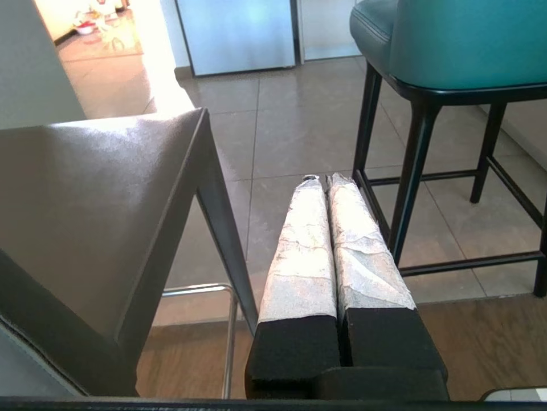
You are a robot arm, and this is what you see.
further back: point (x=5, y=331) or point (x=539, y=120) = point (x=539, y=120)
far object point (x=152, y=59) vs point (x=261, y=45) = point (x=152, y=59)
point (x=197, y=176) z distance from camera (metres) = 0.46
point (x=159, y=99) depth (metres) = 2.16
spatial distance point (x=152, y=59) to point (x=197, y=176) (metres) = 2.63
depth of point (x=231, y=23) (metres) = 2.15
